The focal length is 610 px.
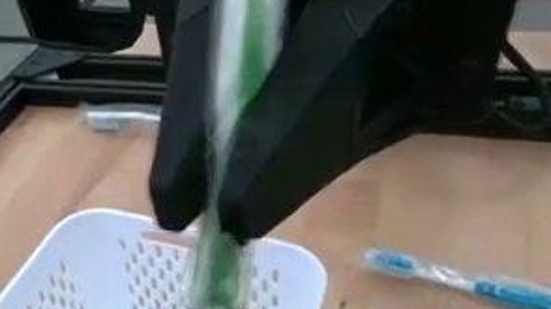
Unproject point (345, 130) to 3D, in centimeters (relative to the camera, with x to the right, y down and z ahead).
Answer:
(1.1, -0.4, 10.7)

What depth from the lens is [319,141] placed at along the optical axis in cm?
10.0

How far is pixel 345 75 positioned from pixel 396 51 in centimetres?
3.3

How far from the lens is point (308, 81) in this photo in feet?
0.311

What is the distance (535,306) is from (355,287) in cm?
9.7

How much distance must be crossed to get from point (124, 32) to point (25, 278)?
0.160 meters

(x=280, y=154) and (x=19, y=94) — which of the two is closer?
(x=280, y=154)

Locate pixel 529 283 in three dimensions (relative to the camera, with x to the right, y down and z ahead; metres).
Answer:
(0.143, 0.076, 0.376)

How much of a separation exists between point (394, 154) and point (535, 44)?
204mm

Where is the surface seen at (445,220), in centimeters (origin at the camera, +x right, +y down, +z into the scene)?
(11.0, 4.5, 43.4)

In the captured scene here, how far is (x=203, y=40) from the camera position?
0.328 ft

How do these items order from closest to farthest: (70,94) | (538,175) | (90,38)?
(90,38)
(538,175)
(70,94)

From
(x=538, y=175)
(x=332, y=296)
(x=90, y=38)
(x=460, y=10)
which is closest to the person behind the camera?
(x=460, y=10)

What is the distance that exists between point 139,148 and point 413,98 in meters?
0.400

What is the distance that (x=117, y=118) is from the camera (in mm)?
533

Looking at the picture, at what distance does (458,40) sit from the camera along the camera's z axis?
0.440ft

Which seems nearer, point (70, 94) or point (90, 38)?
point (90, 38)

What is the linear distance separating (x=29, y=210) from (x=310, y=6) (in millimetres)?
401

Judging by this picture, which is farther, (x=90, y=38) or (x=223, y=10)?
(x=90, y=38)

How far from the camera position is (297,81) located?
9.5 centimetres

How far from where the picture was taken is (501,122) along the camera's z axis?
1.633 feet

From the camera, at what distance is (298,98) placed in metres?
0.093

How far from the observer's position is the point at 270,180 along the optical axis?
0.298 feet
